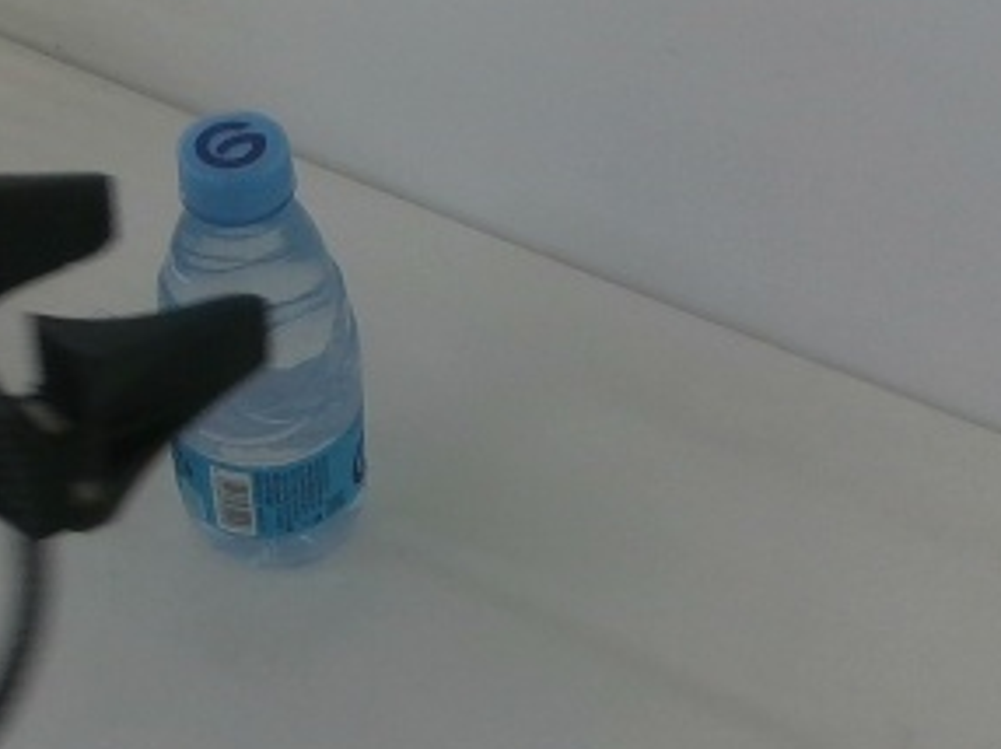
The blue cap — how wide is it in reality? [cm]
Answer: 3.1 cm
